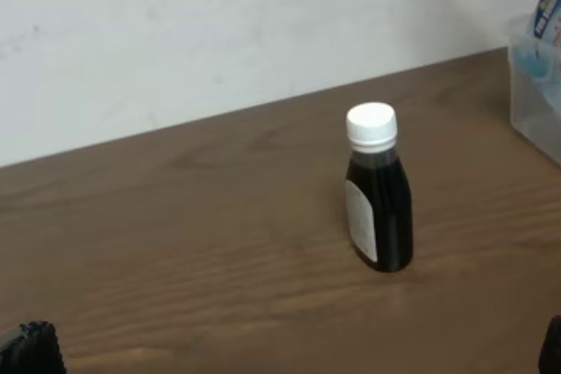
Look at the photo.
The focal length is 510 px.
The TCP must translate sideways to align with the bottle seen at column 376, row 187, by 5 centimetres right.
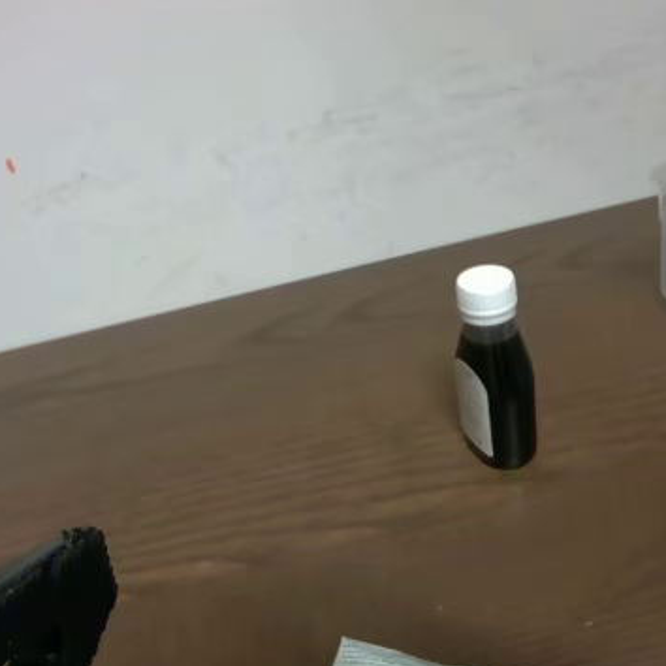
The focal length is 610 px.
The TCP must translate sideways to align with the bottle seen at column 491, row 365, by 5 centimetres right.
